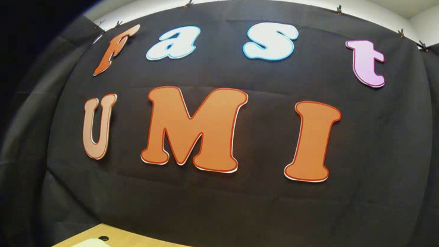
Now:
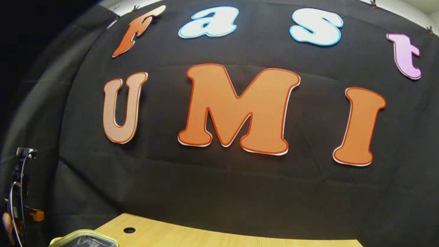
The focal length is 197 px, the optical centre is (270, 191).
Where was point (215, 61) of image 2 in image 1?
[173, 82]
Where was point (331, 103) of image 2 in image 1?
[281, 119]
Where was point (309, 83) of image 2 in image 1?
[258, 100]
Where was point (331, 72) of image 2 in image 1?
[282, 88]
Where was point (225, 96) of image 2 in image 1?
[180, 117]
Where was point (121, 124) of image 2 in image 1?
[96, 141]
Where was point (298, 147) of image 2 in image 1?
[249, 164]
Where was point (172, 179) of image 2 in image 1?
[137, 194]
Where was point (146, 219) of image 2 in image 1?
[119, 229]
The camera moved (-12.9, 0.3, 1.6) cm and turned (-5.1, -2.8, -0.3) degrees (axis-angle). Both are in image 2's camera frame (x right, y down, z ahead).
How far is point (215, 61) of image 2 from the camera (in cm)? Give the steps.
Match in image 1: (173, 82)
Lens distortion: too large to triangulate
Depth ≈ 48.4 cm
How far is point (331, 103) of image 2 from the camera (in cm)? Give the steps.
Match in image 1: (281, 119)
Lens distortion: too large to triangulate
Depth ≈ 54.7 cm
